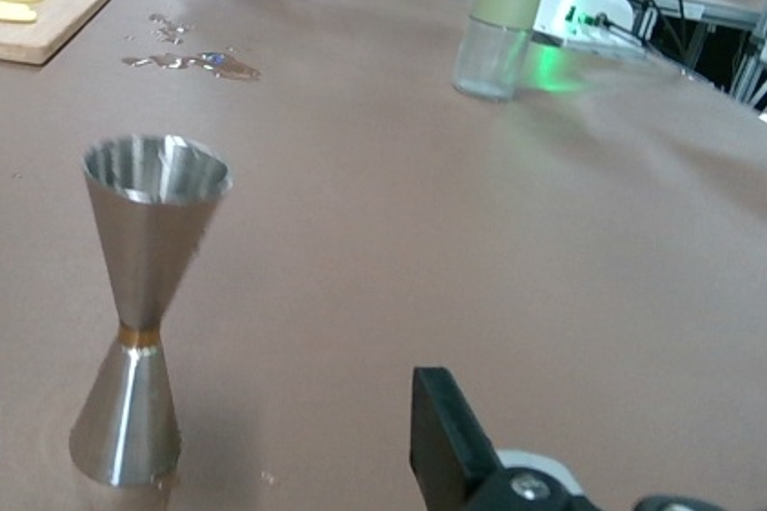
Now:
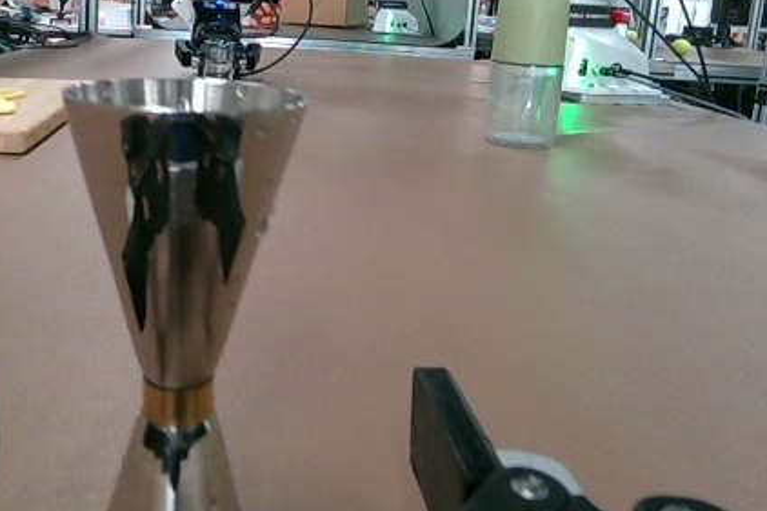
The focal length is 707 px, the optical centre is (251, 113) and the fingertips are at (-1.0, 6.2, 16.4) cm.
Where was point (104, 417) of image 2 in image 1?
[94, 317]
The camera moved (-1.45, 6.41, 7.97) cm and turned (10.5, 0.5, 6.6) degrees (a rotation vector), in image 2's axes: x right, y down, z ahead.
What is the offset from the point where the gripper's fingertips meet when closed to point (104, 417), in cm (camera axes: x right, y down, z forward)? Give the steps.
In image 1: (94, 317)
Lens distortion: small
Without the rotation = (94, 317) rotated by (-10.5, -0.5, -6.6) degrees = (109, 486)
Shift in y = 486 − 417 = 69 px
Pixels from centre = 486 − 113 = 373 px
Depth = (focal length × move down − pixels from centre × move ahead) ÷ shift = (707 × 6.41 − 373 × 7.97) ÷ 69 = (4531.87 − 2972.81) ÷ 69 = 1559.06 ÷ 69 = 22.6 cm
Right of the camera = (x − centre x) × depth ÷ focal length = (104 − 251) × 22.6 ÷ 707 = -4.7 cm
Down from the camera = (y − centre y) × depth ÷ focal length = (417 − 113) × 22.6 ÷ 707 = 9.7 cm
Offset = (right, down, depth) − fingertips = (-4.7, 9.7, 22.6) − (-1.0, 6.2, 16.4) = (-3.7, 3.5, 6.2) cm
Between the fingers? no
